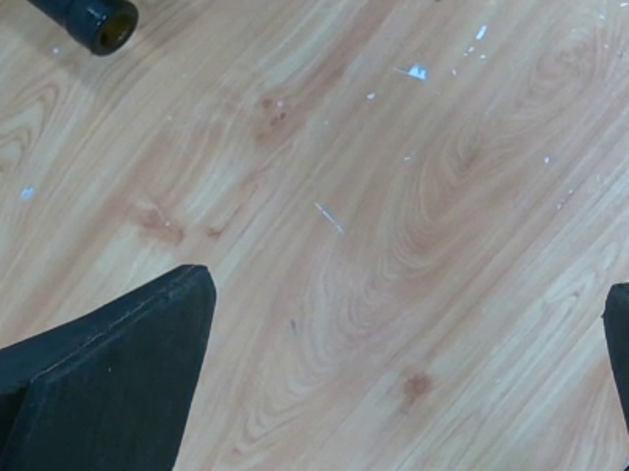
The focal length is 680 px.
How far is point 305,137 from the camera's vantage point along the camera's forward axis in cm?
38.1

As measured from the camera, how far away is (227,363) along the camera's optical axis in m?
0.394

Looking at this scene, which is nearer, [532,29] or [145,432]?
[145,432]

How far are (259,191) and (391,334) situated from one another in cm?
10.8

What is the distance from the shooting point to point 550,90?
0.355 meters

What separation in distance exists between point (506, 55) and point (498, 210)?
0.085m

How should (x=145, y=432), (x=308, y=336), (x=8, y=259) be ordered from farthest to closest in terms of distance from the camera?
(x=8, y=259)
(x=308, y=336)
(x=145, y=432)

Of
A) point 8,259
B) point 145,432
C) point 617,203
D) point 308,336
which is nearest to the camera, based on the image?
point 145,432

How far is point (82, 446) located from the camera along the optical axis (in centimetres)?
9.9

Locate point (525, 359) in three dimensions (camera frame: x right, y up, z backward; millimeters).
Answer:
(115, -68, -362)

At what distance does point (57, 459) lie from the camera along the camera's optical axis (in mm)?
93

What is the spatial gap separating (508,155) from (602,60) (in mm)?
73

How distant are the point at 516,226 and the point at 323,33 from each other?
15.1cm

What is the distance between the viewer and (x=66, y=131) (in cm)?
40.7

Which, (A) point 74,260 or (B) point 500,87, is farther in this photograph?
(A) point 74,260

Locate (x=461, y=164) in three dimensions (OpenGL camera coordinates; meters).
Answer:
(0.081, 0.039, -0.365)

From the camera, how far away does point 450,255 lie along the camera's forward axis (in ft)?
1.208

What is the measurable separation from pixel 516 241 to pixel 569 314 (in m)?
0.049

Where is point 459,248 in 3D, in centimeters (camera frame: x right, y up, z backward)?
(8.0, -0.7, -36.7)

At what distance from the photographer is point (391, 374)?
0.377 meters

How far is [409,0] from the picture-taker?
14.49 inches

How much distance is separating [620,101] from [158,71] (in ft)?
0.847

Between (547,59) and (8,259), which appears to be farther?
(8,259)
